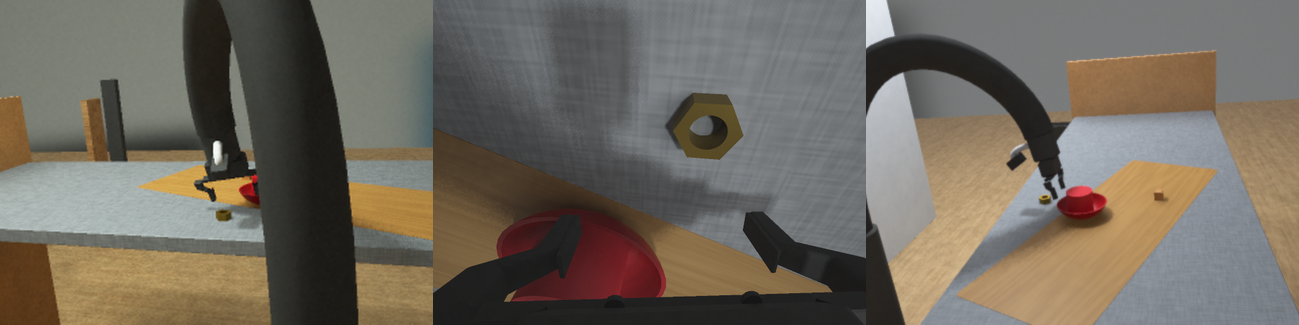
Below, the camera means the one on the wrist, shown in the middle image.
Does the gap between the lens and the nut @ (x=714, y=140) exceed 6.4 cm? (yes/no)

yes

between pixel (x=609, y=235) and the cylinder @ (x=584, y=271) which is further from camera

pixel (x=609, y=235)

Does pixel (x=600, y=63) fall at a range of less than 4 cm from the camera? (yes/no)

no

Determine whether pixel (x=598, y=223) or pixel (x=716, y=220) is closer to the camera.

pixel (x=598, y=223)

